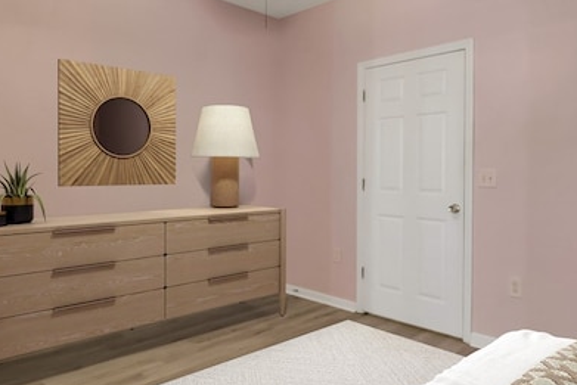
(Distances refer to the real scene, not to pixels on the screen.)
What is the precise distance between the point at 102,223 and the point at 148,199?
771mm

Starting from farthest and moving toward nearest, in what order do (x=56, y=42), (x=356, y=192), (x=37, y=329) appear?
(x=356, y=192), (x=56, y=42), (x=37, y=329)

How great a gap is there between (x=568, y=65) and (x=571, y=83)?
102 mm

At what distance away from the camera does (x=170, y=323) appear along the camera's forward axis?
11.3 feet

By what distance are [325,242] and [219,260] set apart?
1084 millimetres

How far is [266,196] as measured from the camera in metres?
4.27

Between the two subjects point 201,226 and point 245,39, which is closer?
point 201,226

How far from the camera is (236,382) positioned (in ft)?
8.22

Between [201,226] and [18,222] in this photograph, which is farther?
[201,226]

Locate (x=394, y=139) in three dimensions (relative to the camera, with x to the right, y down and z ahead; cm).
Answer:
(79, -40, 348)

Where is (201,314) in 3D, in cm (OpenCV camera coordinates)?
(-66, 92, 363)

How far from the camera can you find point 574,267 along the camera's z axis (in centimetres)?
260

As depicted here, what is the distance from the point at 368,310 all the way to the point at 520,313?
119 cm

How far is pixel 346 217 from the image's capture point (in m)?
3.82

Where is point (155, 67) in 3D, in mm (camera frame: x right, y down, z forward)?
(-972, -923, 3455)

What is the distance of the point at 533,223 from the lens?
2.76 meters

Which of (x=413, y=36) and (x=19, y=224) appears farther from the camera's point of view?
(x=413, y=36)

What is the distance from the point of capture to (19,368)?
8.92 ft

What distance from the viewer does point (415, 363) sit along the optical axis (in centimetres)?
274

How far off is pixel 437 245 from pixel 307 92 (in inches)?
67.3

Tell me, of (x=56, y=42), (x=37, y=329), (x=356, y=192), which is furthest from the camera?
(x=356, y=192)

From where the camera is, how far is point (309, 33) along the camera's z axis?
4.02 meters

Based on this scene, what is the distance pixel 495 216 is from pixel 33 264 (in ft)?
8.68
